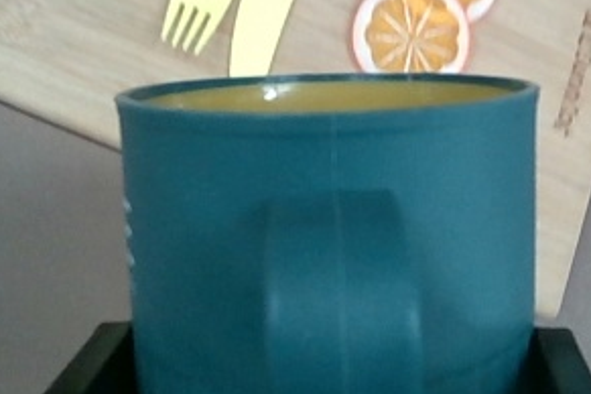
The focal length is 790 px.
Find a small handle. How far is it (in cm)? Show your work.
Pixel: (344, 330)
Edges: (271, 379), (422, 374)
Size in pixels = sqrt((422 - 271)^2 + (379 - 374)^2) = 151 px
Real size: about 1.9 cm
Depth = focal length * real size / size in pixels = 790 * 1.9 / 151 = 9.9 cm
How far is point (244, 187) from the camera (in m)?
0.110
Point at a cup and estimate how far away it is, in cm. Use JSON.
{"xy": [330, 228], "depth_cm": 10.3}
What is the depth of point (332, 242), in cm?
10.1
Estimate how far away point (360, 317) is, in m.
0.097
